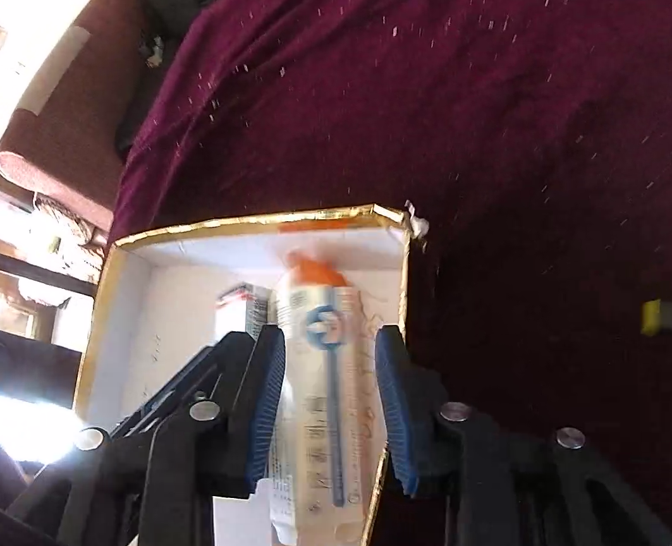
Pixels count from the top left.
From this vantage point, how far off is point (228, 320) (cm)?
Roughly 18.1 cm
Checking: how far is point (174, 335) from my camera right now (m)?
Roughly 0.243 m
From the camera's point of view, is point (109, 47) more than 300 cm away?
No
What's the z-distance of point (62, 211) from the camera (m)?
Roughly 1.098 m
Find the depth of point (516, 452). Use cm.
Roughly 7.1 cm
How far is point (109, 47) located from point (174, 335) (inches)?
Roughly 54.7 in
